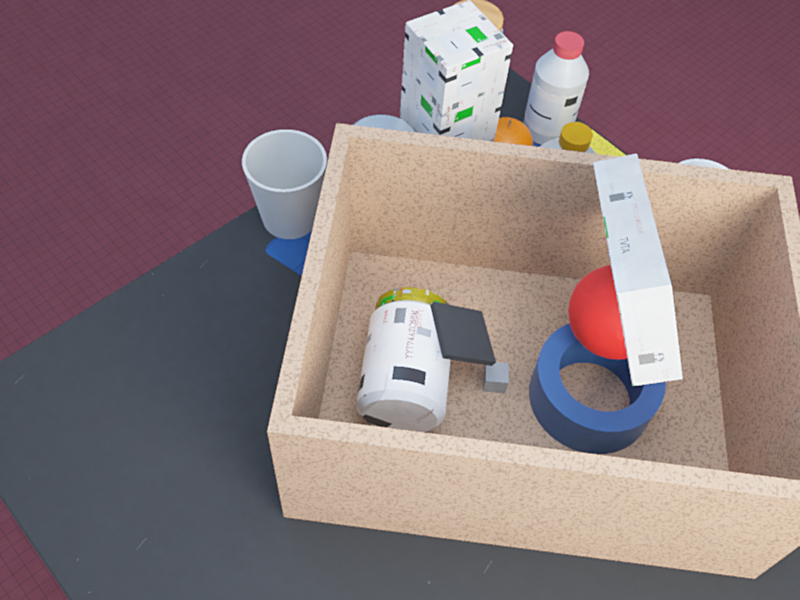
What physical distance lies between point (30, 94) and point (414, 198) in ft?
4.593

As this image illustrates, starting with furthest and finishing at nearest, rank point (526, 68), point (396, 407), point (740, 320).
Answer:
1. point (526, 68)
2. point (740, 320)
3. point (396, 407)

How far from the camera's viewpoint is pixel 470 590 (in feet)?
2.308

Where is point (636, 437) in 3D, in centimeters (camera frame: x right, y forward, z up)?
(21.2, 76.8, -12.3)

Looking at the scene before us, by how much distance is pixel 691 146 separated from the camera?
1.883 meters

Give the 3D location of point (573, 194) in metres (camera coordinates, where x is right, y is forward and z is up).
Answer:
(0.157, 0.776, 0.096)

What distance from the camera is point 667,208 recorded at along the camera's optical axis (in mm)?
777

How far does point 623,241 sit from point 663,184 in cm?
16.6

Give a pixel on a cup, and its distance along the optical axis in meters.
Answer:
[286,170], 0.895 meters

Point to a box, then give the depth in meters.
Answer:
(454,73), 0.757 meters

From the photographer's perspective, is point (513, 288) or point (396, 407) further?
point (513, 288)

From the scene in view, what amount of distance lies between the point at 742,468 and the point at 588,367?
16.3cm

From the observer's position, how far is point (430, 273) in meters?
0.876

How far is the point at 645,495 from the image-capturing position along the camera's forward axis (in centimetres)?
60.4

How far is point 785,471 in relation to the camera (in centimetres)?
65.5

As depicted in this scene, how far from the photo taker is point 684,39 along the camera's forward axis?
2.084 metres

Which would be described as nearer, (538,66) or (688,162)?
(688,162)

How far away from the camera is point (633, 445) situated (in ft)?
2.556

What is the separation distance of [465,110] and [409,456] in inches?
14.20
